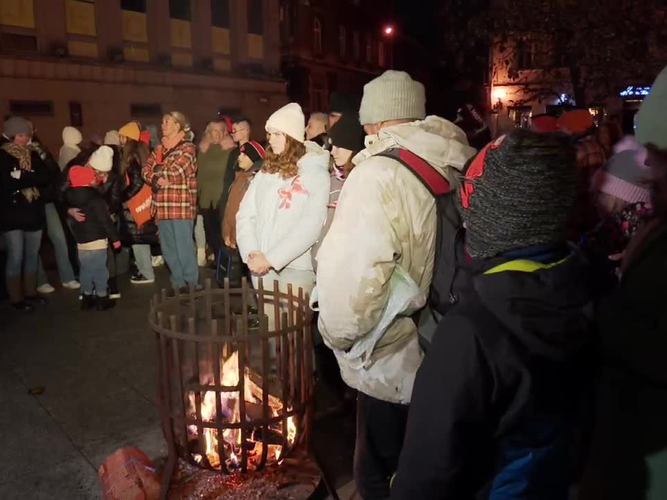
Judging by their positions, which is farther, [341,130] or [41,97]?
[41,97]

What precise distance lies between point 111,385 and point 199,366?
87.6 inches

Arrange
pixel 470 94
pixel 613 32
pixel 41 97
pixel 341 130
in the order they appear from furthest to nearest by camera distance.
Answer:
pixel 470 94
pixel 41 97
pixel 613 32
pixel 341 130

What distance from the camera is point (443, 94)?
45.8 m

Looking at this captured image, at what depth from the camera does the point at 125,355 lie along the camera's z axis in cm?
497

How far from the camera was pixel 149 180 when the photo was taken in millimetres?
6705

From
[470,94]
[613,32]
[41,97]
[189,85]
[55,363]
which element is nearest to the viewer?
[55,363]

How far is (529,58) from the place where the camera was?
28982mm

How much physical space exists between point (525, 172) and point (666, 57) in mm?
14717

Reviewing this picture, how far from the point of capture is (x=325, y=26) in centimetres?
3097

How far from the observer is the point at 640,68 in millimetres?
13065

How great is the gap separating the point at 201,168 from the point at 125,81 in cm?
1421

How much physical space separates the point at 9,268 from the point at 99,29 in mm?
15355

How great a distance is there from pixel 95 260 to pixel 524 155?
5.57 metres

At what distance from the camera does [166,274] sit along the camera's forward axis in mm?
7932

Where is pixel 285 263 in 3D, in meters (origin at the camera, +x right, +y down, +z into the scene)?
(-0.33, 0.09, 3.86)

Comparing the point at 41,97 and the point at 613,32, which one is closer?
the point at 613,32

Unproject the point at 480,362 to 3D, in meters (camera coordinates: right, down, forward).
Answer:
(0.34, 0.26, 1.31)

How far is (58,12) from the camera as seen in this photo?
17.6 metres

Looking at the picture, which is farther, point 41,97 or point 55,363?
point 41,97

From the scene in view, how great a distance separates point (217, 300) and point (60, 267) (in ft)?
7.57

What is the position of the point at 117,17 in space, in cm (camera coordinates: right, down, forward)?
(-743, -800, 1928)

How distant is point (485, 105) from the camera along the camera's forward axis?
5827 millimetres
